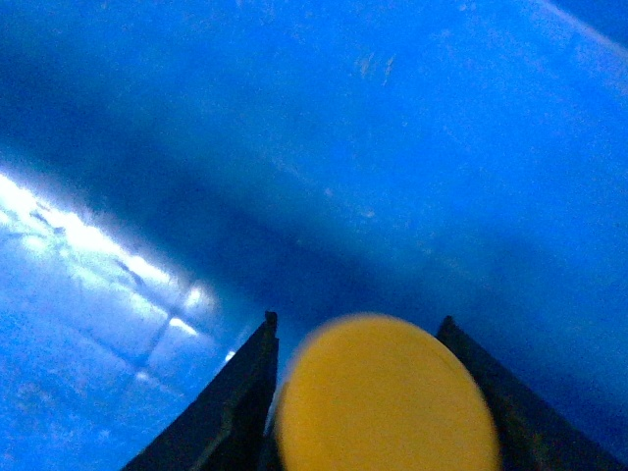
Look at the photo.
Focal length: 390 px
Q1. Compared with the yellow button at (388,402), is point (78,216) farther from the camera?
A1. yes

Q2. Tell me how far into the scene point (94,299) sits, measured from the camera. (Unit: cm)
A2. 12.9 centimetres

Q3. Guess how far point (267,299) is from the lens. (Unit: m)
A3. 0.132 metres

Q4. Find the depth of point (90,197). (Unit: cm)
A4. 13.4 centimetres

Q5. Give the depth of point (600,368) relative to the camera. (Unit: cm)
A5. 13.3 centimetres

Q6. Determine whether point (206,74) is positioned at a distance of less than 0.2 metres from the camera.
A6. yes

